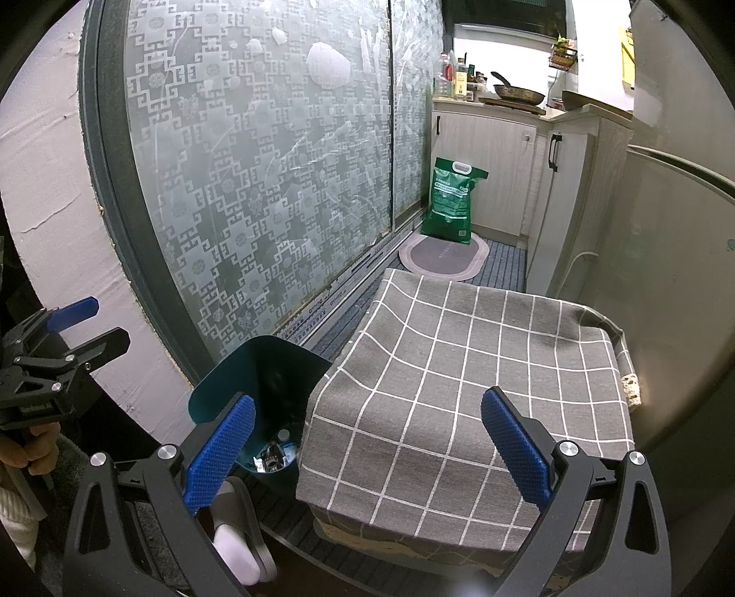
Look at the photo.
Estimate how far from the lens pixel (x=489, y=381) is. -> 22.4 cm
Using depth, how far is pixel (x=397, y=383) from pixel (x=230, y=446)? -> 15.9 cm
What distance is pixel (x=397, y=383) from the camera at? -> 22.2 cm
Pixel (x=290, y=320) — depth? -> 75.4 cm
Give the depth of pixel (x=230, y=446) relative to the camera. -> 8.2 cm
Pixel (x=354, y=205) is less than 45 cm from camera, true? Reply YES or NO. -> NO
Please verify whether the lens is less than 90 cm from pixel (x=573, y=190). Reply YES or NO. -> YES
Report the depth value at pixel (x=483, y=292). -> 28.5 cm
